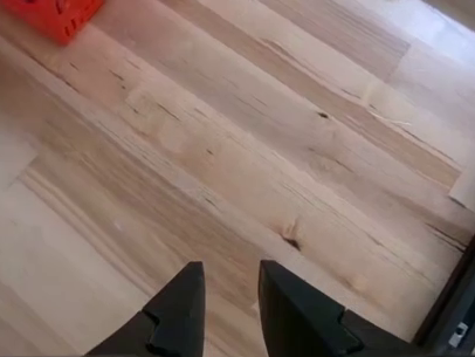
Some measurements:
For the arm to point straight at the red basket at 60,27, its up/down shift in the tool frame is 82 mm up.
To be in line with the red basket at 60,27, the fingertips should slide 102 mm to the left.
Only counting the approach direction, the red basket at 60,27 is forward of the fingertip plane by 177 mm.
